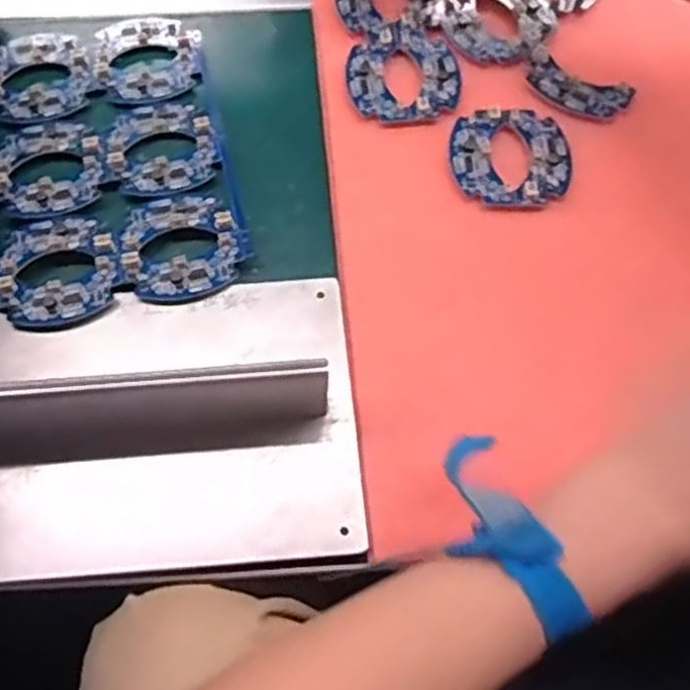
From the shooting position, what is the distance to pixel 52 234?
39.5 cm

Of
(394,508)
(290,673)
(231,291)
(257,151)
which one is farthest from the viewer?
(257,151)

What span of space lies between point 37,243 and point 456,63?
10.28 inches

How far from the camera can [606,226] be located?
41.0 centimetres

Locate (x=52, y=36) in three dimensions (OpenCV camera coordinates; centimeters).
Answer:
(-18.3, -19.3, 45.5)

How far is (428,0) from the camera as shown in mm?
463

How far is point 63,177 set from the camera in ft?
1.355

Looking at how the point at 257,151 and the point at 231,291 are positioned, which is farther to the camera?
the point at 257,151

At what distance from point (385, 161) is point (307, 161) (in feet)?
0.157

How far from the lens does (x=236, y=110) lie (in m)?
0.451

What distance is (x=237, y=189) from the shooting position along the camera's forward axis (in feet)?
1.392

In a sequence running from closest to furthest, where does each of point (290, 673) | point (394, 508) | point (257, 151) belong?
1. point (290, 673)
2. point (394, 508)
3. point (257, 151)

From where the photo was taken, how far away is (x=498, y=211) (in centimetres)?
41.1

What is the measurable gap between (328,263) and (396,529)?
143 mm

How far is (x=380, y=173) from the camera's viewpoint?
0.420m

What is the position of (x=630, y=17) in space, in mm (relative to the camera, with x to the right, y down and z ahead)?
(170, -196, 455)

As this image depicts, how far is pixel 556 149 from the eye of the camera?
425 millimetres

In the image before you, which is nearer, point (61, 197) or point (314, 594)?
point (314, 594)

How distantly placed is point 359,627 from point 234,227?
0.683 feet

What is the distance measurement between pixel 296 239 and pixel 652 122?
0.218 m

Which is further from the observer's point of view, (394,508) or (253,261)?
(253,261)

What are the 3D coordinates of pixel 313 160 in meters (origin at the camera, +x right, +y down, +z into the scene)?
(-0.019, -0.109, 0.438)

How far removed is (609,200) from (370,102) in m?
0.144
